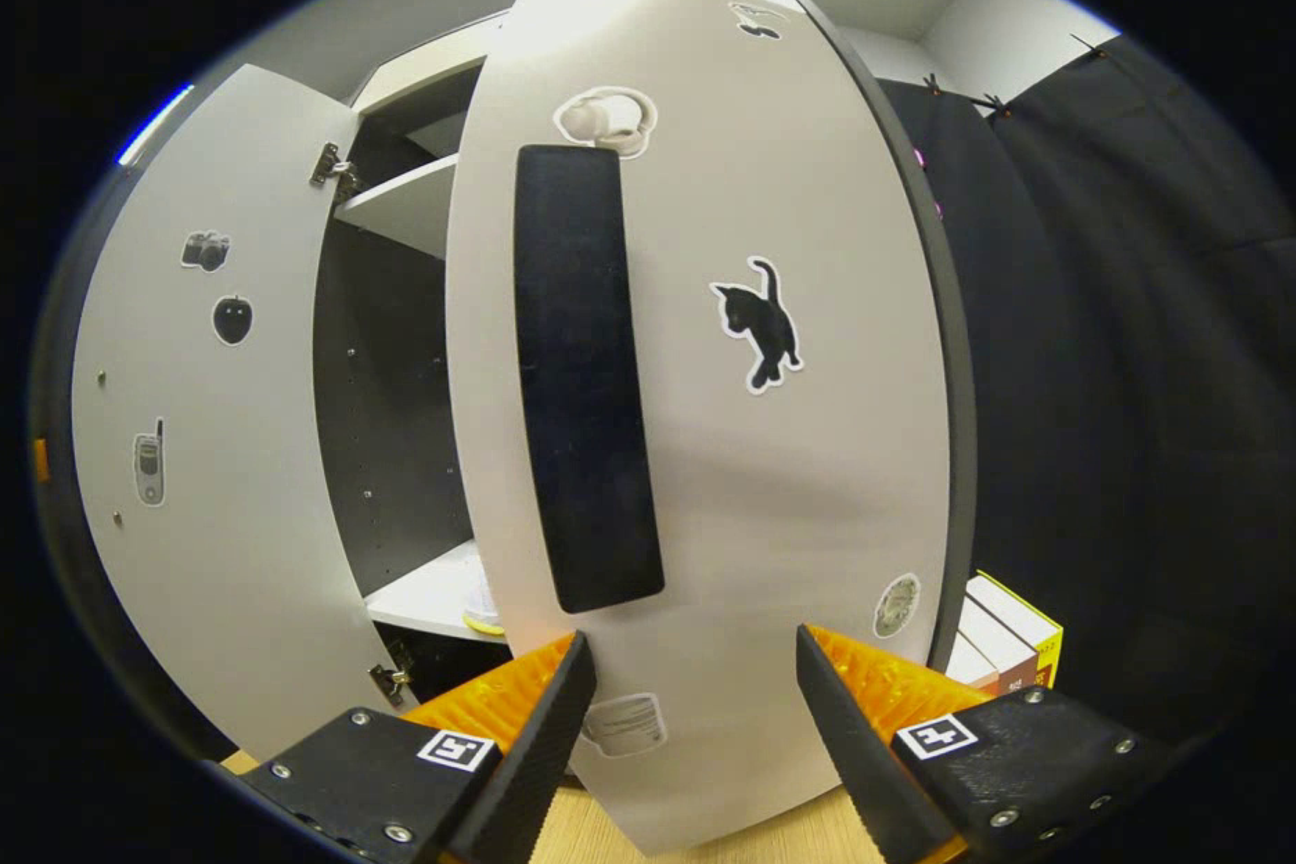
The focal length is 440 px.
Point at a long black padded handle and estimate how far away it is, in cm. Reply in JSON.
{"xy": [583, 377], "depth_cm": 12.6}
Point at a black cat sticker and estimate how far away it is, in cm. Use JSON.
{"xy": [759, 323], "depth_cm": 15.8}
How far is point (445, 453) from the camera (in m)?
0.515
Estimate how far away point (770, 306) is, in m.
0.160
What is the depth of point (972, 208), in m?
0.641
